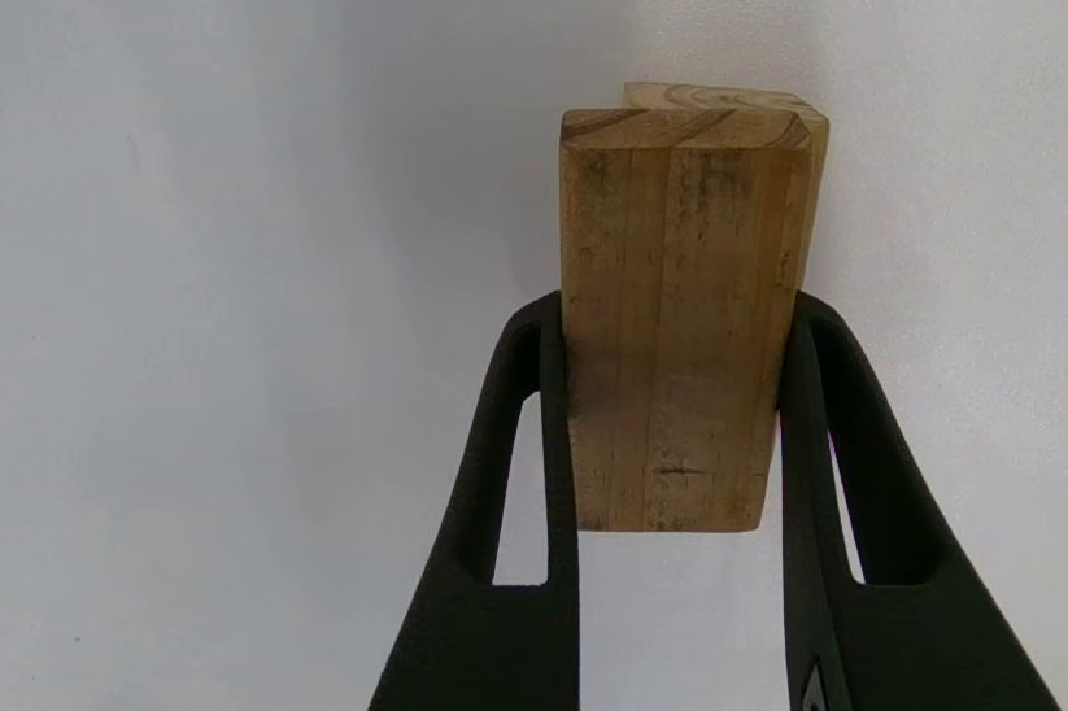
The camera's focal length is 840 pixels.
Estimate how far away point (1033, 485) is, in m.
0.214
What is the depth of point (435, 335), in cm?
19.4
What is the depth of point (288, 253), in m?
0.185
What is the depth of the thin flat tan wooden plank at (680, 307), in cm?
12.7
